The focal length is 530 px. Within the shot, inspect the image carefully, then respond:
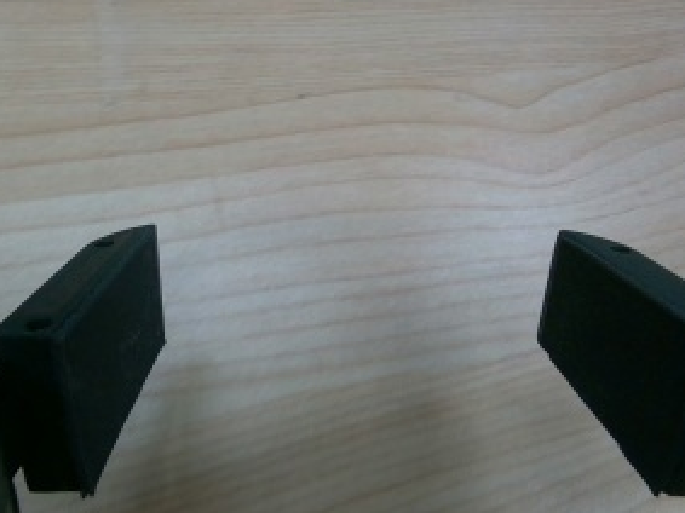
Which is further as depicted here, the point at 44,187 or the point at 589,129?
the point at 589,129

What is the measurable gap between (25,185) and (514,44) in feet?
0.512

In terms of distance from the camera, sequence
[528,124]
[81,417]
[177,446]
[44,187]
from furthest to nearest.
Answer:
[528,124] → [44,187] → [177,446] → [81,417]

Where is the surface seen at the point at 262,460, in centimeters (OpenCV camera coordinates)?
(-1.7, 4.3, 10.9)

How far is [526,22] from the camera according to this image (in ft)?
0.601

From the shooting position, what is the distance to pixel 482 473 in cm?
11.4

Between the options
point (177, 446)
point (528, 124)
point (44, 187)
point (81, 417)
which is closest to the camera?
point (81, 417)

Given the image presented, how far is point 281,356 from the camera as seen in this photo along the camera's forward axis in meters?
0.119

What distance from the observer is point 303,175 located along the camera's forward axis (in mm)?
142

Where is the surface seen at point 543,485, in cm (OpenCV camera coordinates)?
(4.2, 4.8, 11.5)

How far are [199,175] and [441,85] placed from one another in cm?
8.0

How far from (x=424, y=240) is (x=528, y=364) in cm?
3.9

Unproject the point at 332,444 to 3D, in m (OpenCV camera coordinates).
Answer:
(-0.002, 0.040, 0.113)

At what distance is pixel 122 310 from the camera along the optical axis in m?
0.078

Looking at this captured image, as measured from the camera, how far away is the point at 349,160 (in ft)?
0.481

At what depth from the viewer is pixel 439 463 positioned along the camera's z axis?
0.374 ft

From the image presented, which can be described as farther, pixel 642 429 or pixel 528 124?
pixel 528 124

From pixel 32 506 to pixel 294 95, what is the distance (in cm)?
12.0

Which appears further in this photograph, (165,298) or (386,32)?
(386,32)

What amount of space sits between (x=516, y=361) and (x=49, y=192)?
12.3 cm

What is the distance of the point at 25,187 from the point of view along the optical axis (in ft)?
0.424

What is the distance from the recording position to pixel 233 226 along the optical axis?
13.3cm

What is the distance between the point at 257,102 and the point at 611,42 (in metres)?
0.124
